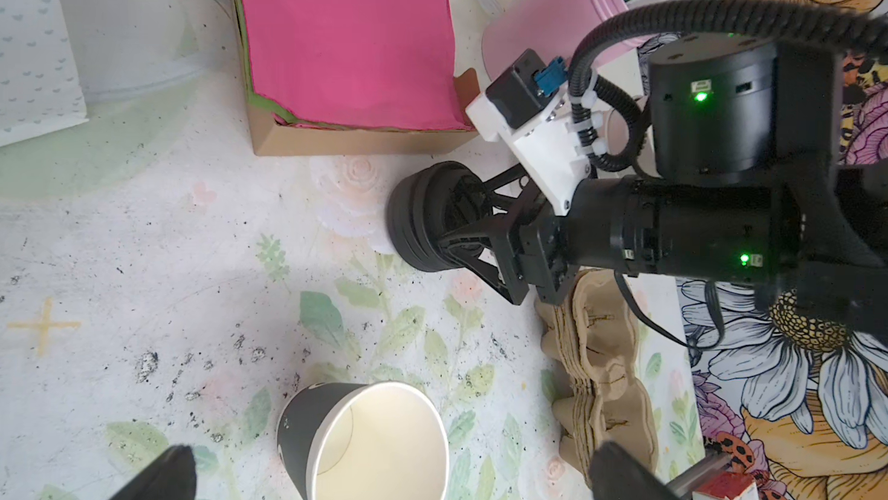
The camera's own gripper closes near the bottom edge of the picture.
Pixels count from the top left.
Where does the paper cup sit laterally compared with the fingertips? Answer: 26 mm to the left
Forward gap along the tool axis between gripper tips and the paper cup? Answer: approx. 151 mm
